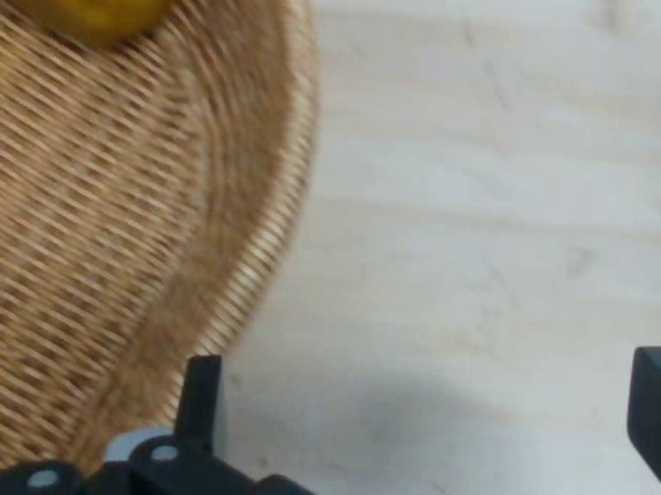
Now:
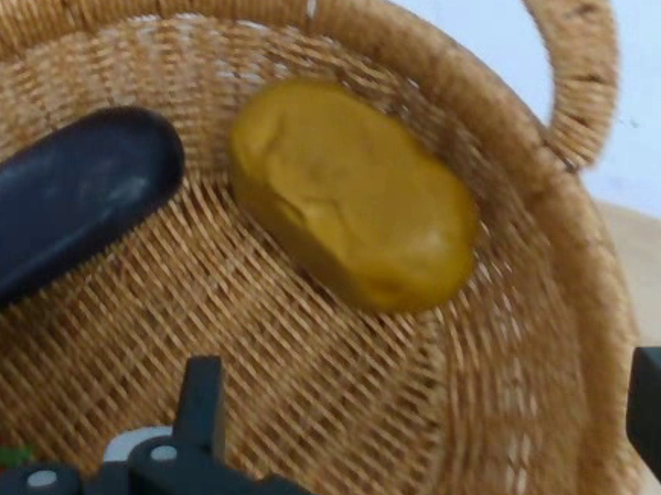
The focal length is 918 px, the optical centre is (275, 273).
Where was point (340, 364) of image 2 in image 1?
[102, 106]
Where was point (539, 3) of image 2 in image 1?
out of view
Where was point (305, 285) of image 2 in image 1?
[52, 42]
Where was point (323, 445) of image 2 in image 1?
[99, 180]
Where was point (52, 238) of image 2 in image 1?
out of view
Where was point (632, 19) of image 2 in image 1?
out of view
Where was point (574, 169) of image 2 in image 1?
out of view
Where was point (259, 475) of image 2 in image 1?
[44, 218]
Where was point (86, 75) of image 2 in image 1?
out of view
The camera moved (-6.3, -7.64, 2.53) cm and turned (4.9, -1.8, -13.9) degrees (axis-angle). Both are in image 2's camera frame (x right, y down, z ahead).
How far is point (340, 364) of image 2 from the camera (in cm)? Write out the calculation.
In image 1: (102, 106)
Lens distortion: small
Without the rotation = (102, 106) rotated by (-4.9, 1.8, 13.9) degrees = (168, 154)
Parallax in y = 154 - 364 = -210 px
Pixels from centre = 154 - 273 = -119 px
Depth = (focal length · move down - pixels from centre · move ahead) / parallax = (918 · (-7.64) - (-119) · 2.53) / (-210) = (-7013.52 - (-301.07)) / (-210) = -6712.45 / (-210) = 32.0 cm
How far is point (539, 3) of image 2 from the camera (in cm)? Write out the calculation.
In image 1: out of view, so can't triangulate
Estimated depth ≈ 24.1 cm
